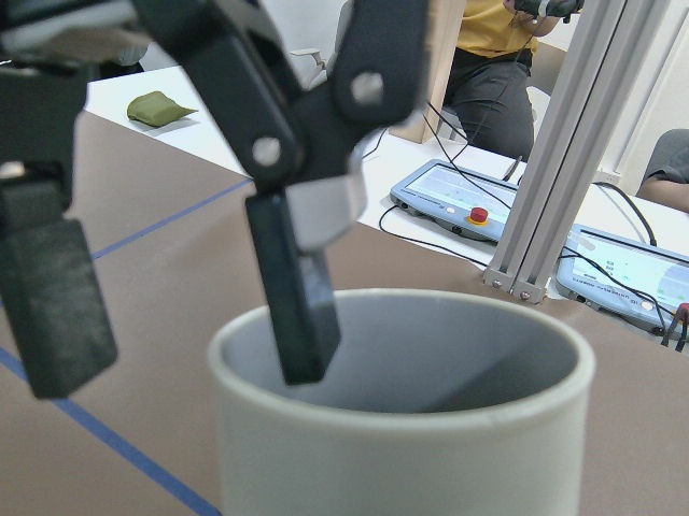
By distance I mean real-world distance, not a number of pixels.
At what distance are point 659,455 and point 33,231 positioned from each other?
1.563 ft

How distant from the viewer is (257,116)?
10.2 centimetres

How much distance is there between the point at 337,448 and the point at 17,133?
0.367ft

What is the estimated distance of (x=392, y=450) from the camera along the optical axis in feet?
0.28

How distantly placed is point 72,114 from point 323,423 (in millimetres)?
114

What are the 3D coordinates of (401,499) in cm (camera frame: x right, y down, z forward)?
(1.0, 4.4, 9.0)

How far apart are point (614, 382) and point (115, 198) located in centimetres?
61.4

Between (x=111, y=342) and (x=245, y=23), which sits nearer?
(x=245, y=23)

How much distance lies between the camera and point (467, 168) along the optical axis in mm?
1122

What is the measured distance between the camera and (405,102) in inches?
4.01

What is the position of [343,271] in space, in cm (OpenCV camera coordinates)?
(-0.2, 1.7, 57.1)

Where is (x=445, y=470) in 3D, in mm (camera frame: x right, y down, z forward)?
(17, 38, 88)

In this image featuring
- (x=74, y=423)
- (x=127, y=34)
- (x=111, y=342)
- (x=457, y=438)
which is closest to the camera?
(x=457, y=438)

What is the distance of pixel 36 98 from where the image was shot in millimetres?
128

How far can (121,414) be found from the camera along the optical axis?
1.260ft

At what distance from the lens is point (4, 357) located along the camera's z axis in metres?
0.42

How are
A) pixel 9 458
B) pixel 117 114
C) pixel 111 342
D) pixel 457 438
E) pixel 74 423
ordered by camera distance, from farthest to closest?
pixel 117 114, pixel 74 423, pixel 9 458, pixel 111 342, pixel 457 438

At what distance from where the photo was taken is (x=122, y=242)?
568mm

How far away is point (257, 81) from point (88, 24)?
0.04 meters

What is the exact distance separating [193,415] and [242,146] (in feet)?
1.11

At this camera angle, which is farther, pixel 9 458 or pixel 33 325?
pixel 9 458

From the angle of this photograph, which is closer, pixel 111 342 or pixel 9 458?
pixel 111 342

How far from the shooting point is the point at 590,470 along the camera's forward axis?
0.39 meters
